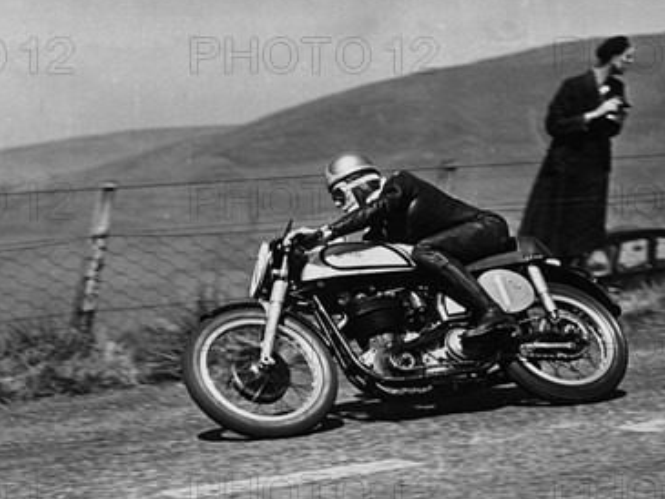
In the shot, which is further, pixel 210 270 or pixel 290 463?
pixel 210 270

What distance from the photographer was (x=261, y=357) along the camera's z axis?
777 cm

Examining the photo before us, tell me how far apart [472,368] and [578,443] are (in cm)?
99

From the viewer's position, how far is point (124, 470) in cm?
727

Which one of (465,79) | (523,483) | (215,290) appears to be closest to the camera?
(523,483)

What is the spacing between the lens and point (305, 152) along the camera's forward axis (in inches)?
2808

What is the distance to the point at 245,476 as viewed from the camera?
22.9ft

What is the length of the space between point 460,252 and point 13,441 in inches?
101

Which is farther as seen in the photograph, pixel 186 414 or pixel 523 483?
pixel 186 414

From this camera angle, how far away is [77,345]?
1092cm

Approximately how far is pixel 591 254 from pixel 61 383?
214 inches

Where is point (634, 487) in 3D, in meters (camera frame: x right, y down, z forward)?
(1.24, 0.97, 6.37)

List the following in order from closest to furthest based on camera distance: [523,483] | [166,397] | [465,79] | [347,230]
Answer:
[523,483]
[347,230]
[166,397]
[465,79]

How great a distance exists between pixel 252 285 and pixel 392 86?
69.7 meters

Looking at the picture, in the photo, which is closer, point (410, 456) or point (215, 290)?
point (410, 456)

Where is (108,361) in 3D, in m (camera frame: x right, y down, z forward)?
(-1.49, 0.74, 10.39)

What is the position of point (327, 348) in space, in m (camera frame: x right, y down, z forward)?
(-0.03, 0.51, 8.01)

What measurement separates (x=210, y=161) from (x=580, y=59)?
728 inches

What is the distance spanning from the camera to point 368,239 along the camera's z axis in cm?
830

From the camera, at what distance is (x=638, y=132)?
6401cm

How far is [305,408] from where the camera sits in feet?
25.8

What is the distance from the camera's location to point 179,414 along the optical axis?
8.87m

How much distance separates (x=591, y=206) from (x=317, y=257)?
231 inches
